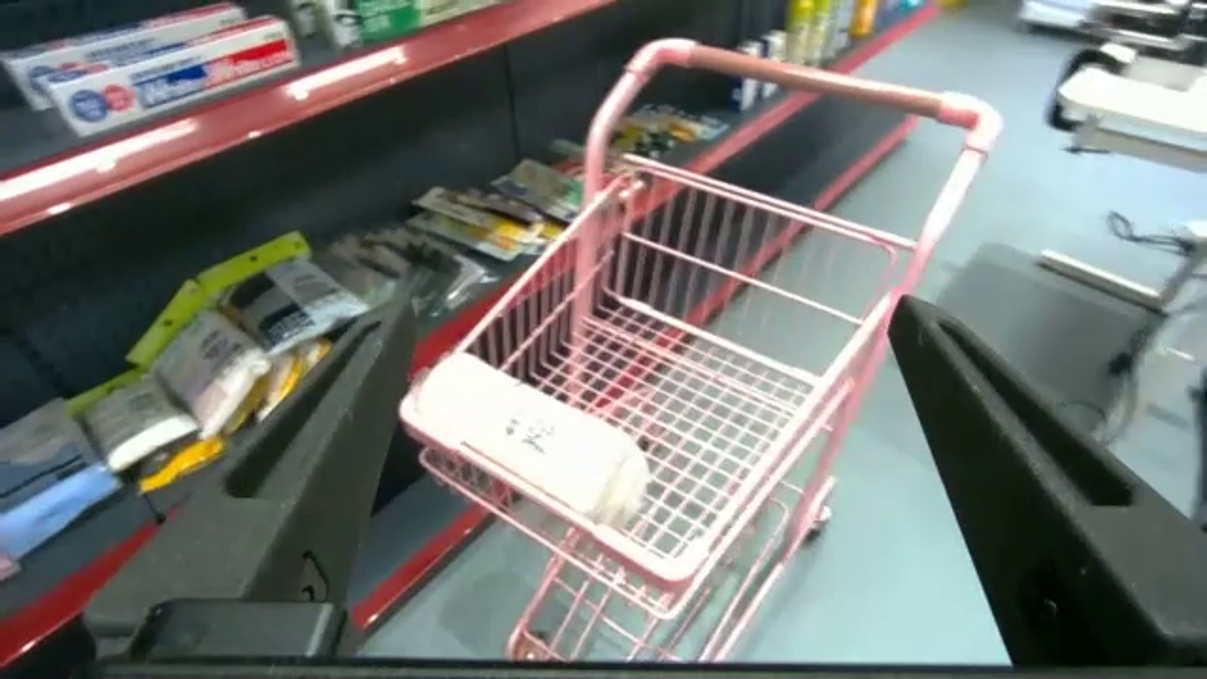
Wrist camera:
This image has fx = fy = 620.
Query: Please check if the white pack at (529, 438)'s width goes beyond 100 mm.
1) No 2) Yes
Result: 1) No
Query: What's the overall length of the white pack at (529, 438)?
1) 133 mm 2) 226 mm
Result: 2) 226 mm
